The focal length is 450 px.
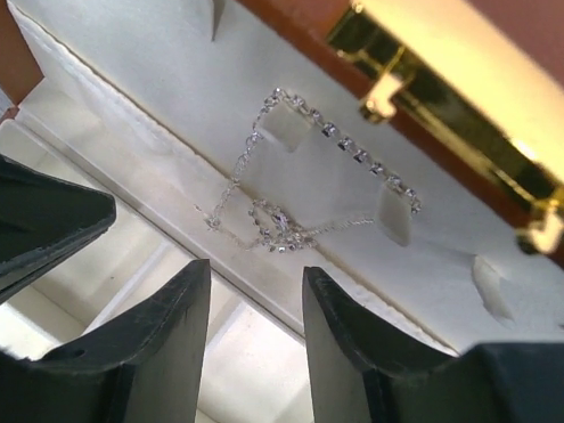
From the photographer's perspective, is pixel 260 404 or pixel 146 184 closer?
pixel 146 184

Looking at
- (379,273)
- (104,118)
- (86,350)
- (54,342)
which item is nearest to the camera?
(86,350)

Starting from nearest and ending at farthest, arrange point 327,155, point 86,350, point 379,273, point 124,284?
point 86,350, point 327,155, point 379,273, point 124,284

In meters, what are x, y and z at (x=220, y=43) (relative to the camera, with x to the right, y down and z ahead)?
(-0.012, -0.033, 0.088)

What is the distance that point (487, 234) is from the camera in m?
0.086

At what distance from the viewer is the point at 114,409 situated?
0.055 metres

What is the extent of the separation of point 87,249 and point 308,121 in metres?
0.207

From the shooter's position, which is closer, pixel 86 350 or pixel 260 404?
pixel 86 350

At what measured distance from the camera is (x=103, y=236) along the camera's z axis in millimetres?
252

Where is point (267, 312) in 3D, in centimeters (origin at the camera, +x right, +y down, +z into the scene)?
(-0.7, 4.7, 20.8)

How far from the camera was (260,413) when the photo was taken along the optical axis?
268 millimetres

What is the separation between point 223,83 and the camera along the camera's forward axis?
0.100 m

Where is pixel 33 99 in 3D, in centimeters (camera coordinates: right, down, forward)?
(-11.0, -4.9, 19.2)

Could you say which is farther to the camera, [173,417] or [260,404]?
[260,404]

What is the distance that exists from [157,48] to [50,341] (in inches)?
7.22

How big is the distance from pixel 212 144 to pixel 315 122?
5.5 cm

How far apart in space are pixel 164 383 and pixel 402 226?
0.180ft

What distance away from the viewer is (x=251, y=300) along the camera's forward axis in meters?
0.207

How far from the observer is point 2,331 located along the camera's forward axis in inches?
9.63

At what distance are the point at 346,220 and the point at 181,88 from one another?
0.184ft

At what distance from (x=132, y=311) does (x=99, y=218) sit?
72 mm

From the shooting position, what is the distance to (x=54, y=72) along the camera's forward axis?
0.175 metres

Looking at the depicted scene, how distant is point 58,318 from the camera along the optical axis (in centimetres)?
24.1
